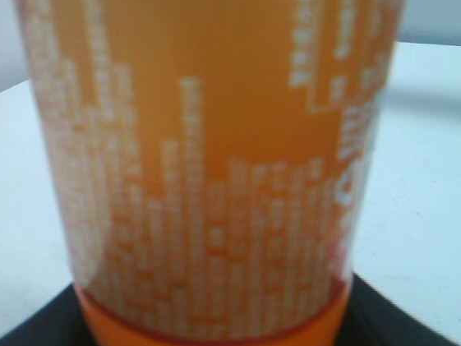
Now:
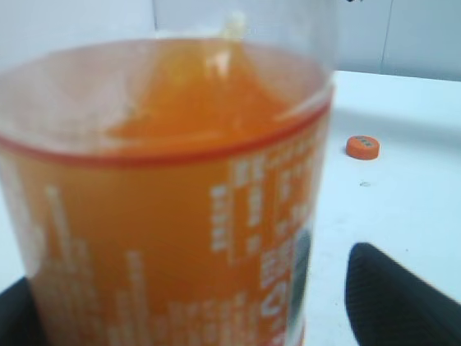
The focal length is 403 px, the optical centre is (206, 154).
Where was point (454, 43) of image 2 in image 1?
[453, 5]
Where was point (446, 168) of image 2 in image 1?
[453, 130]
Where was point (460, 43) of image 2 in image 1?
[459, 4]
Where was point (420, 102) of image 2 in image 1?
[420, 65]
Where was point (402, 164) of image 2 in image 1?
[406, 128]
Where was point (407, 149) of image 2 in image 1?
[410, 112]
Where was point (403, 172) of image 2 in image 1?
[409, 135]
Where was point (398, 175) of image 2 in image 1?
[403, 139]
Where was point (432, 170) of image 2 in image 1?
[439, 133]
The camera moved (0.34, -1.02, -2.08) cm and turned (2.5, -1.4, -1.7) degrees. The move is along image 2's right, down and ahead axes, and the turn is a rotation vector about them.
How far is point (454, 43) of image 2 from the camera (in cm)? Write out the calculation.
In image 1: (453, 5)
Lens distortion: small
Corrected for the turn = (453, 5) rotated by (-2.5, 1.4, 1.7) degrees = (467, 30)
Disparity in x = 467 - 454 = 13 px
Pixels from centre = 467 - 206 = 261 px
Depth = (focal length * move right - pixels from centre * move ahead) / disparity = (403 * 0.34 - 261 * (-2.08)) / 13 = (137.02 - (-542.88)) / 13 = 679.9 / 13 = 52.3 cm
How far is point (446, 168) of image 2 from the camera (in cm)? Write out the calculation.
In image 1: (453, 130)
Lens distortion: small
Corrected for the turn = (453, 130) rotated by (-2.5, 1.4, 1.7) degrees = (467, 155)
Disparity in x = 467 - 446 = 21 px
Pixels from centre = 467 - 206 = 261 px
Depth = (focal length * move right - pixels from centre * move ahead) / disparity = (403 * 0.34 - 261 * (-2.08)) / 21 = (137.02 - (-542.88)) / 21 = 679.9 / 21 = 32.4 cm
